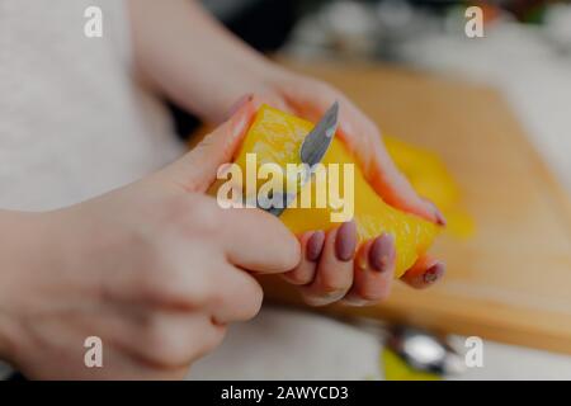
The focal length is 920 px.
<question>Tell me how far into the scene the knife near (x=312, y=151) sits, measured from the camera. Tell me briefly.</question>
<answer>The knife near (x=312, y=151) lies at roughly 0.358m from the camera.</answer>
